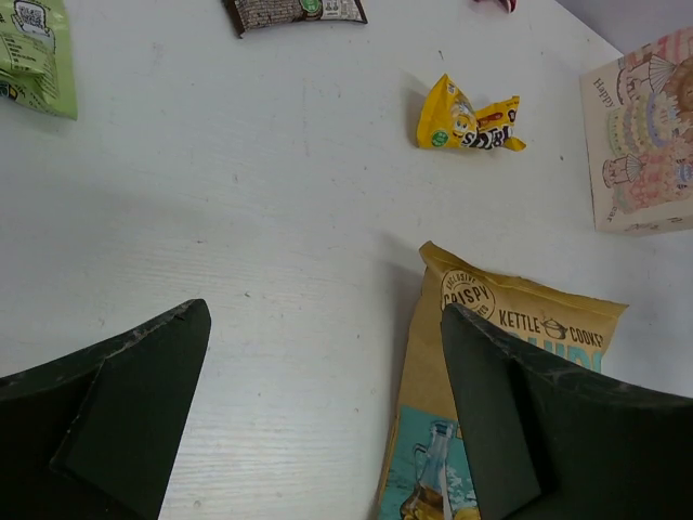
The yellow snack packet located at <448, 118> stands 3.4cm high.
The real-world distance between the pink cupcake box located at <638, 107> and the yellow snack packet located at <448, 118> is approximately 28.0cm.
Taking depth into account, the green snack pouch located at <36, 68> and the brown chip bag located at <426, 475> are 34.8cm apart.
